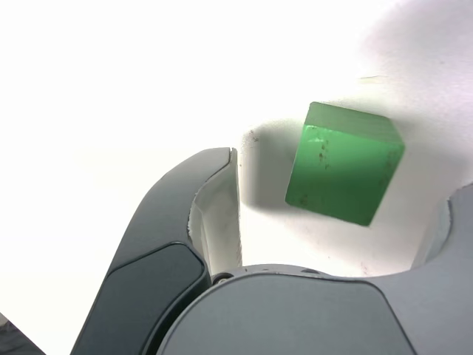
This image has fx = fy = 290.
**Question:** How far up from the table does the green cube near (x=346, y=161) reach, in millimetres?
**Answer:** 39mm

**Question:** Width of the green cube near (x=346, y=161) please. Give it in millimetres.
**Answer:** 40mm

